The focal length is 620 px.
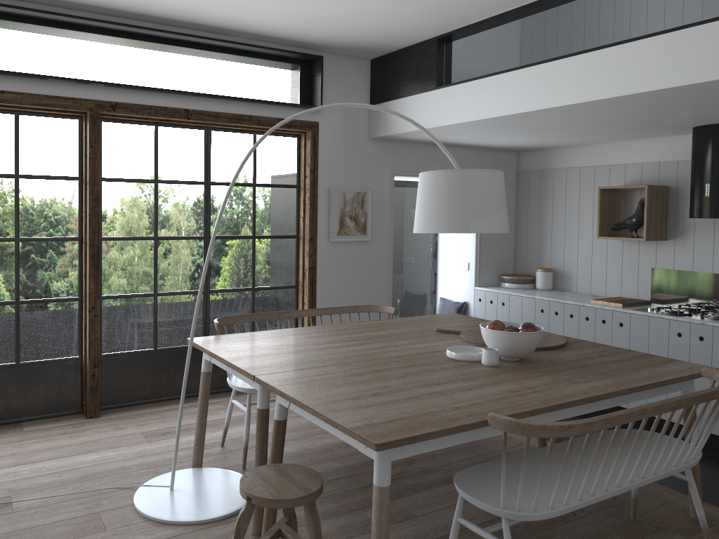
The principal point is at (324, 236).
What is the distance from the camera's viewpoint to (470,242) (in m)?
6.33

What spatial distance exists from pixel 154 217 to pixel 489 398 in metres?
3.08

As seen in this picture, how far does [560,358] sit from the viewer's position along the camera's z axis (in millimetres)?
3168

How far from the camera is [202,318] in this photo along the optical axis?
195 inches

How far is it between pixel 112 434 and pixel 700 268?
15.0ft

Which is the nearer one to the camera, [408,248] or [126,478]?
[126,478]

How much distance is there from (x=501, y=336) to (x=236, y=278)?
2604 millimetres

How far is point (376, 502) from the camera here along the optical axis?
2073mm

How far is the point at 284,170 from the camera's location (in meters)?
5.28

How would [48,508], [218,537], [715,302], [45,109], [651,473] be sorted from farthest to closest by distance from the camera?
[715,302] > [45,109] > [48,508] > [218,537] > [651,473]

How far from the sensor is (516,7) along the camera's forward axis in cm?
407

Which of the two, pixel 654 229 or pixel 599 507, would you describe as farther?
pixel 654 229

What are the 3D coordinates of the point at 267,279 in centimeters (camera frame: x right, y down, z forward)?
(-48, 37, 524)

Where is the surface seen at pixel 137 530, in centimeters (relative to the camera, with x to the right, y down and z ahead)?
(-86, 136, 287)

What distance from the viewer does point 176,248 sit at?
15.8 feet

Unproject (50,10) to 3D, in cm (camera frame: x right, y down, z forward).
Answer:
(-184, -152, 417)

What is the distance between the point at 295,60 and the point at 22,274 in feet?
8.94

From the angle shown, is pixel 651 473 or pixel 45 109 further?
pixel 45 109

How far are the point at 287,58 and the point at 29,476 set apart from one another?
3592mm

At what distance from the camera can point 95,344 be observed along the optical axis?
14.4ft

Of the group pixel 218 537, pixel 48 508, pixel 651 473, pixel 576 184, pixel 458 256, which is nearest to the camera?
pixel 651 473

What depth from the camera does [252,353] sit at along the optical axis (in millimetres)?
3208

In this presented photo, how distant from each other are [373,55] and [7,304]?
136 inches
